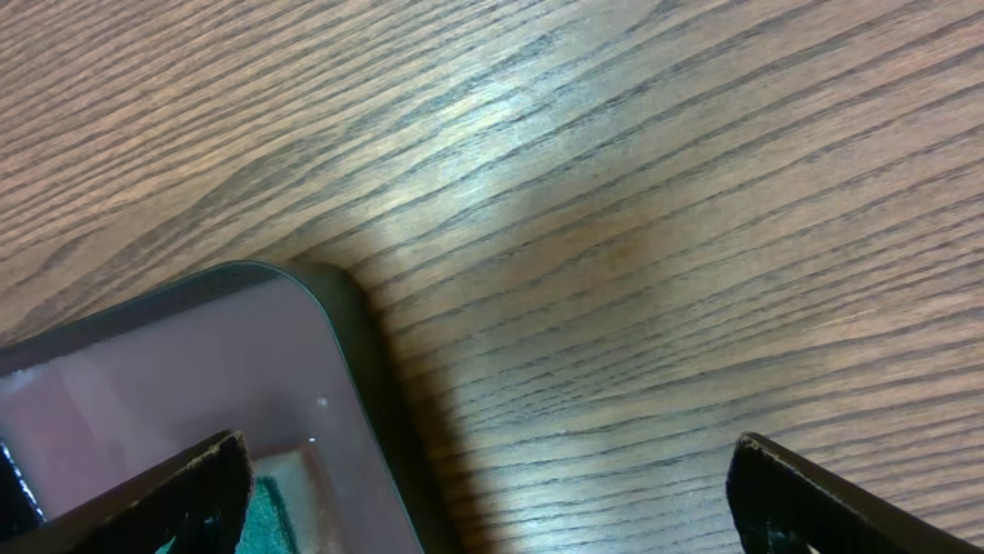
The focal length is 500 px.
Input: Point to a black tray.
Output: x=186, y=370
